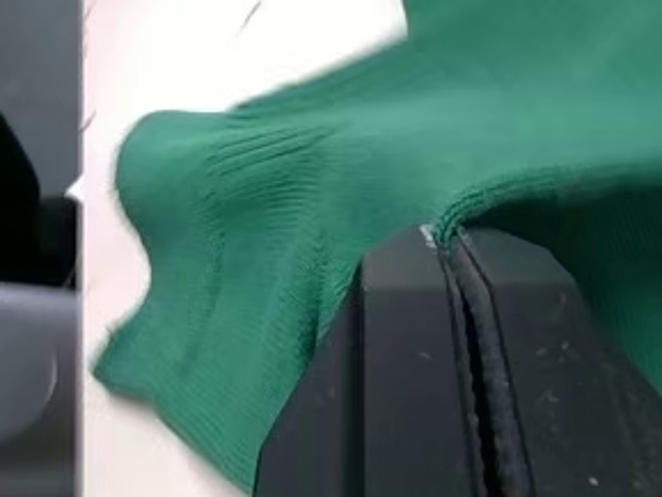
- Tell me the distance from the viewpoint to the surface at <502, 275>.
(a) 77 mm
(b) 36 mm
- (a)
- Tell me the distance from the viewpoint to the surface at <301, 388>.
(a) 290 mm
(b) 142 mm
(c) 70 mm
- (c)
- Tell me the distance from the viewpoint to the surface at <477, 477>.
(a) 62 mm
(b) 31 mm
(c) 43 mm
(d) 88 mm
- (a)
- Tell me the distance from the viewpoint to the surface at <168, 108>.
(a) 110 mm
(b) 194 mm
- (b)
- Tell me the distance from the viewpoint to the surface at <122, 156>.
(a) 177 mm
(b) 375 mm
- (a)
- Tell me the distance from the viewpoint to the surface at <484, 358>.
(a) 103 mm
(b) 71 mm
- (b)
